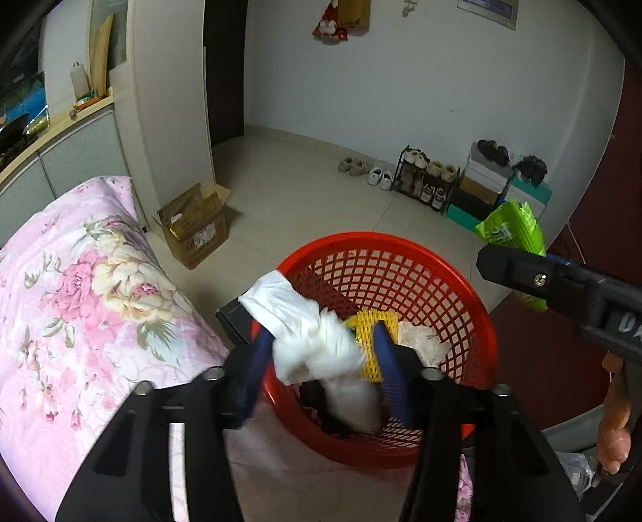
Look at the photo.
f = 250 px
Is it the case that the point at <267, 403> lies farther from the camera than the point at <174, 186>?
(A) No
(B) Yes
(A) No
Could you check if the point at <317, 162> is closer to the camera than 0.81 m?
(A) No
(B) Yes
(A) No
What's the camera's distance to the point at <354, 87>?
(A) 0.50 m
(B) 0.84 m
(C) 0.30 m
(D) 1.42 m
(D) 1.42 m
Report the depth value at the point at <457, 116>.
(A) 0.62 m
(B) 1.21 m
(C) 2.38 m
(B) 1.21 m
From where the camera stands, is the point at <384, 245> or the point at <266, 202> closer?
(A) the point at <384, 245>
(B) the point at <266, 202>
(A) the point at <384, 245>
